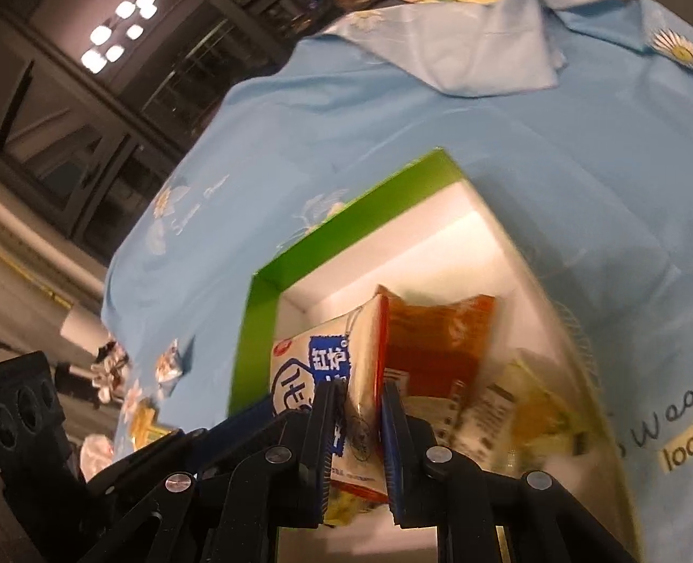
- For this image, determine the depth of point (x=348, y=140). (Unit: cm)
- 50.4 cm
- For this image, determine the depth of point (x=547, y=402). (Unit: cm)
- 11.2 cm
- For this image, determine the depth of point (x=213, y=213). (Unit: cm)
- 59.7 cm
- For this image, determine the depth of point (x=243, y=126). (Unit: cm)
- 54.7 cm
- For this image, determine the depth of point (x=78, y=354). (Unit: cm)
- 131.5 cm
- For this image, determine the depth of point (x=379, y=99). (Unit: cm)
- 47.0 cm
